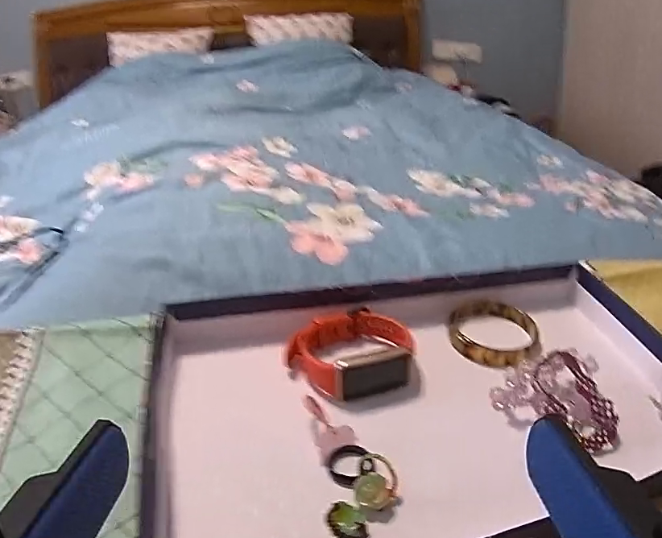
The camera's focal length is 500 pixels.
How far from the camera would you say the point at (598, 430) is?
Around 22.9 centimetres.
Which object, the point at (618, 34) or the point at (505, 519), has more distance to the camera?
The point at (618, 34).
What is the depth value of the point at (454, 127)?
Around 123.9 centimetres.
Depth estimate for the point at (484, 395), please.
Around 26.4 centimetres.
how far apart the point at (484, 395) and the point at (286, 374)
Around 11.3 centimetres.
